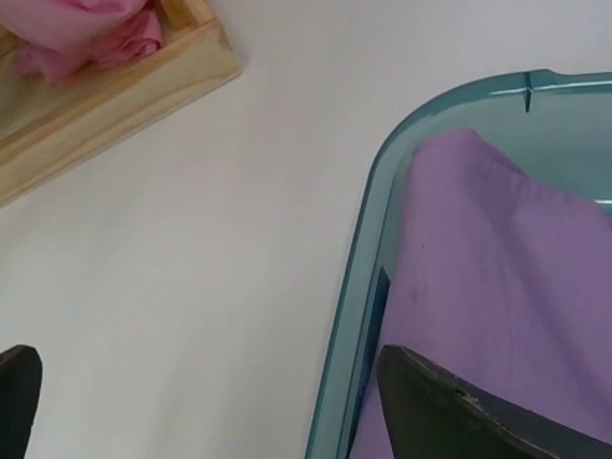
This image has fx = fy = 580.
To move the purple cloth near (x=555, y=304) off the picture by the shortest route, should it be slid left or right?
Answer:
right
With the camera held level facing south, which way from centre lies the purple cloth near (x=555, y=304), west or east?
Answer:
west
